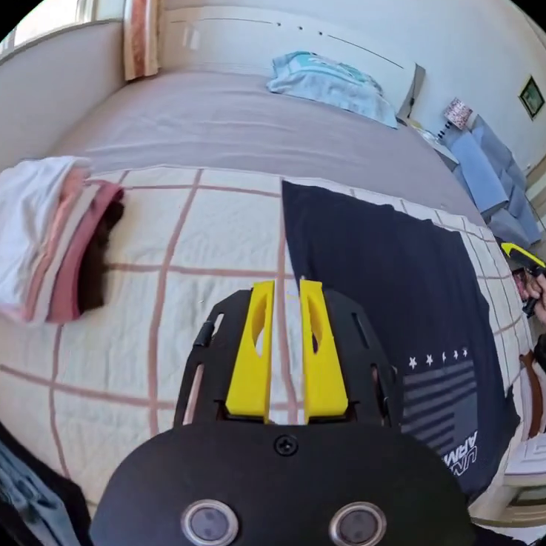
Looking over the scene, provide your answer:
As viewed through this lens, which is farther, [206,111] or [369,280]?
[206,111]

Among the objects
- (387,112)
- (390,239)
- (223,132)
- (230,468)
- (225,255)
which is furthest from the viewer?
(387,112)

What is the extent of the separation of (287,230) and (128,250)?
0.29m

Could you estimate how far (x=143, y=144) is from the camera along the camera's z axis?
47.3cm

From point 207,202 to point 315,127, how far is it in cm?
60.5

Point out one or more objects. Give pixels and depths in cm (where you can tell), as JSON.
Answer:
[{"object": "black short sleeve shirt", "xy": [394, 309], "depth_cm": 34.6}, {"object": "light blue folded blanket", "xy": [330, 83]}, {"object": "mauve bedsheet", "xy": [230, 124], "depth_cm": 58.3}]

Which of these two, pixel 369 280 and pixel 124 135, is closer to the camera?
pixel 369 280

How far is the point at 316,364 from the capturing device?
0.238 ft

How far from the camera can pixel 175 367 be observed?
23.5 cm

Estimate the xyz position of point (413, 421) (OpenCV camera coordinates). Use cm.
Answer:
(23.0, 23.9, 23.7)

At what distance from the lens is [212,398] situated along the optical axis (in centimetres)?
6.1

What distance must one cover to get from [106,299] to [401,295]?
0.52 m

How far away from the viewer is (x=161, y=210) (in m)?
0.36

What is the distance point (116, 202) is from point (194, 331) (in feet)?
1.06

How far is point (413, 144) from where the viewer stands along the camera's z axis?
94.3cm

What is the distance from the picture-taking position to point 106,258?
287 millimetres

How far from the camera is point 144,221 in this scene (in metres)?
0.34

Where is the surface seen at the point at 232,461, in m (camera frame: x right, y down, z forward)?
(-0.011, 0.048, 0.039)
